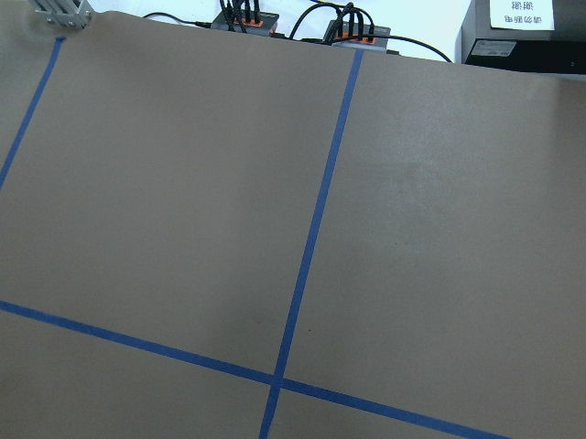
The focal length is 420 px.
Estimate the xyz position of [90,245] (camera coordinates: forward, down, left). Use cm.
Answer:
(49.0, 3.2, 23.6)

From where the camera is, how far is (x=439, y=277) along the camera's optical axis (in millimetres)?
441

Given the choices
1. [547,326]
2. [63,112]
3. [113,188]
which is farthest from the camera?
[63,112]

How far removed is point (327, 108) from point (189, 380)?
34.2 cm

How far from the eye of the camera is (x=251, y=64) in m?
0.53

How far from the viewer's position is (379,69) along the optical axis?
514mm

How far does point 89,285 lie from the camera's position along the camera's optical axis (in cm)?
47.7

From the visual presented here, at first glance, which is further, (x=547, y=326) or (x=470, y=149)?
(x=470, y=149)

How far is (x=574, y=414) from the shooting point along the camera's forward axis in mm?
394

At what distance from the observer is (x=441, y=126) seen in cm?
48.6

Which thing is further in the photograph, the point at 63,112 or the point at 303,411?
the point at 63,112

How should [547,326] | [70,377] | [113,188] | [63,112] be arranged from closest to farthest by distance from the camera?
[547,326], [70,377], [113,188], [63,112]

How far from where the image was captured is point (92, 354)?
45.6 cm

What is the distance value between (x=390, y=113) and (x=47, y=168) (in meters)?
0.43

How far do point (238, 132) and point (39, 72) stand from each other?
0.966 feet

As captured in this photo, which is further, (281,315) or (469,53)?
(469,53)

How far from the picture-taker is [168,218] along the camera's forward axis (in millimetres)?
489

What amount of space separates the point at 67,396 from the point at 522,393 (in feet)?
1.51

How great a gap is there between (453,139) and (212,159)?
0.28m

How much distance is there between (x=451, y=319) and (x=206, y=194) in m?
0.30

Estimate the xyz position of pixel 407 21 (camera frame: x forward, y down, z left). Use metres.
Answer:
(0.637, -0.297, -0.173)

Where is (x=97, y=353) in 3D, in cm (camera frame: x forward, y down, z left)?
(45.5, 14.7, 21.1)

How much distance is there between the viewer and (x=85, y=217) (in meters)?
0.50
